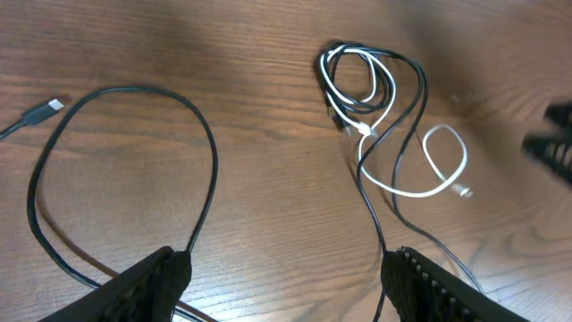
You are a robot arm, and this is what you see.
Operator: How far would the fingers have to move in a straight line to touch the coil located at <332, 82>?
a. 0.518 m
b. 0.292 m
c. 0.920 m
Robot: b
